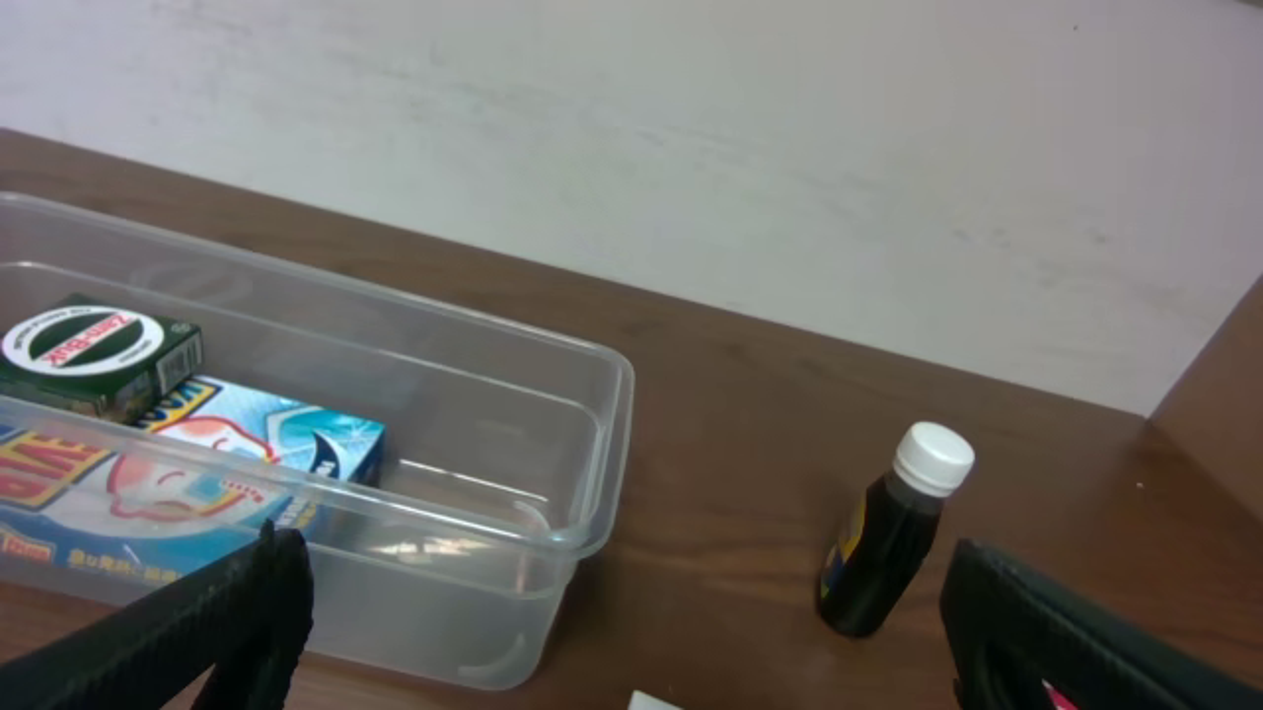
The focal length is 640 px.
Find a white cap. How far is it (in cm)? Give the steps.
Pixel: (936, 452)
Edge pixels: (913, 488), (952, 431)
Apparent size = √((952 - 913)² + (488 - 431)²) = 69 px
Physical size ≈ 3.2 cm
Distance from the camera = focal length · physical size / apparent size = 640 · 3.2 / 69 = 29.7 cm
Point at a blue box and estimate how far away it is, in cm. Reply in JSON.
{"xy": [107, 511], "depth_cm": 21.3}
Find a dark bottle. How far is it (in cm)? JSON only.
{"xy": [883, 543], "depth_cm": 29.4}
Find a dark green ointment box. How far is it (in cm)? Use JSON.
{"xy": [99, 357], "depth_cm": 27.3}
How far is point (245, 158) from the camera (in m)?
0.575
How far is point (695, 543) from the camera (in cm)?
35.1
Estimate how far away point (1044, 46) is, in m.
0.504
